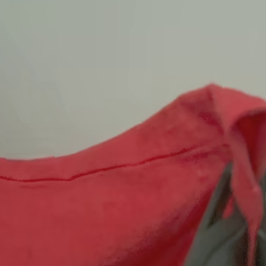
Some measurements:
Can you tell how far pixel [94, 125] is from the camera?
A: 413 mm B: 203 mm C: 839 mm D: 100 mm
A
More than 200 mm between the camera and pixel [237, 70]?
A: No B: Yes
B
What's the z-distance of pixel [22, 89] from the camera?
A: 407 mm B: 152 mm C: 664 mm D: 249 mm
A
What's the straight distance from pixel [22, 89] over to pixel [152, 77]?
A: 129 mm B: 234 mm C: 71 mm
A
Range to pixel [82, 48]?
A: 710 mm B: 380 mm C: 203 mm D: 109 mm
B
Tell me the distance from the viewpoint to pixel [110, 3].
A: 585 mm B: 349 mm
B
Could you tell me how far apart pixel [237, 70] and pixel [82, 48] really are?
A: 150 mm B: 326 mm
A
